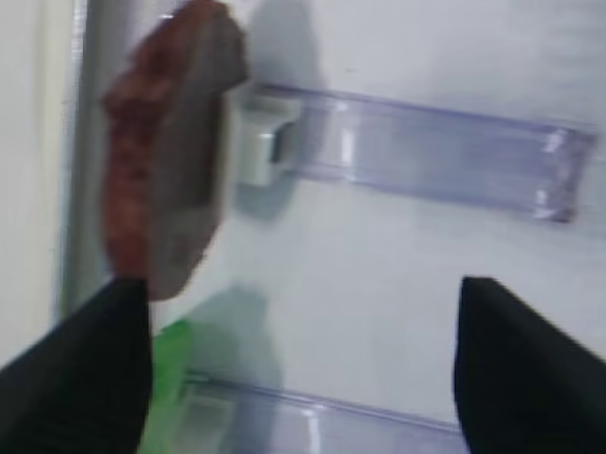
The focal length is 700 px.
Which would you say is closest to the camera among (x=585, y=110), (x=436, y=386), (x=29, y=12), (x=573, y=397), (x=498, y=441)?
(x=573, y=397)

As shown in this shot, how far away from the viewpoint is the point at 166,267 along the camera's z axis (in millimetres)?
201

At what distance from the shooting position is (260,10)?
24.7cm

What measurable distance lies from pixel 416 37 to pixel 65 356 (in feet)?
0.61

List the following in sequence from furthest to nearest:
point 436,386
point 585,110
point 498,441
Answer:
1. point 436,386
2. point 585,110
3. point 498,441

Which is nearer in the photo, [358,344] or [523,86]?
[523,86]

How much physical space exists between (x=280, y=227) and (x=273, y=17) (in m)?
0.08

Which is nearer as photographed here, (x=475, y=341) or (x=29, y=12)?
(x=475, y=341)

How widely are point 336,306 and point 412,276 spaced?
0.107 ft

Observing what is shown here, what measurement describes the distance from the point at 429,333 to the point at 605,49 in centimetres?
12.2

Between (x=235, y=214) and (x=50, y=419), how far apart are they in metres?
0.20

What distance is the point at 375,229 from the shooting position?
0.27m

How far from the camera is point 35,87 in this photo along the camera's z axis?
270 mm

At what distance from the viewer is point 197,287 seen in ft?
0.94

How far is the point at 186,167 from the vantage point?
195mm

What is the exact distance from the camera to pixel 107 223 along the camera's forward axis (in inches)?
7.04

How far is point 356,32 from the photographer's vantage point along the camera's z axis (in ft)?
0.80

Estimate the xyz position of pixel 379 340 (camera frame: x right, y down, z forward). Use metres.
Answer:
(0.030, 0.045, 0.280)

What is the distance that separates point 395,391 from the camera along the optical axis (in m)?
0.29

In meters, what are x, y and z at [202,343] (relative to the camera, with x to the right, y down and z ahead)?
(-0.042, 0.048, 0.294)

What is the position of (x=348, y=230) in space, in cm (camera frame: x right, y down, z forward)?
(1.7, 0.1, 26.8)

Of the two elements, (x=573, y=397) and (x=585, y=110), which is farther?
(x=585, y=110)
